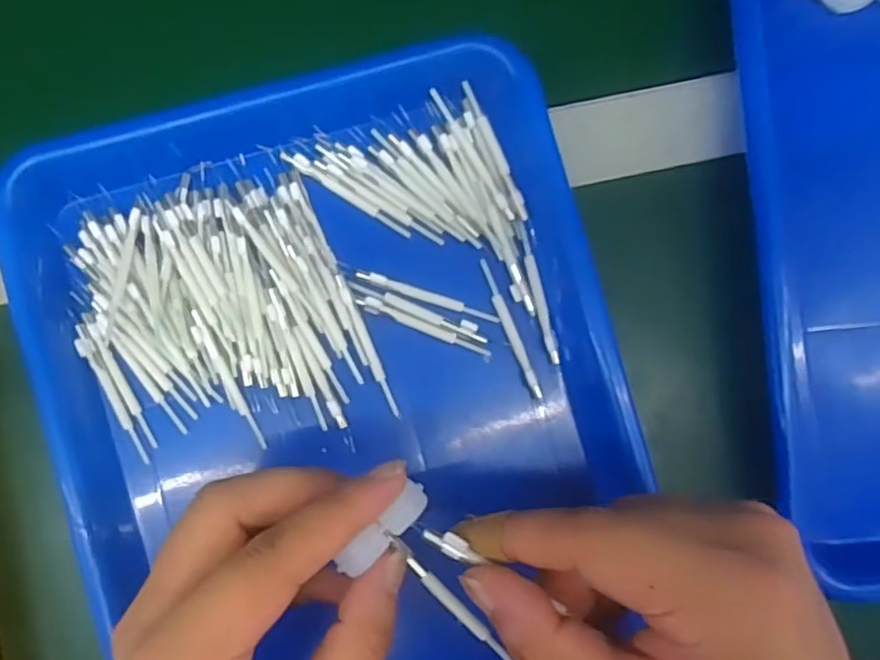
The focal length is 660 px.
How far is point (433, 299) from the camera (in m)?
0.310
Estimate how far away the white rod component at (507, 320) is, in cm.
31.2
